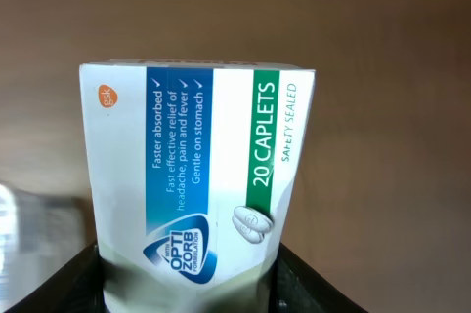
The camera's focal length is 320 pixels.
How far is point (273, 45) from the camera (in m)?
0.278
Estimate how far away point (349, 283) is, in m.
0.231
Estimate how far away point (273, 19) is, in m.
0.282
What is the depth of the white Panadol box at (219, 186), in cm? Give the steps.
Actual size ≈ 4.8 cm
Opposite edges: (92, 186), (291, 186)
Apparent size = 291 - 92 = 199 px
Depth = focal length × actual size / apparent size = 320 × 4.8 / 199 = 7.7 cm
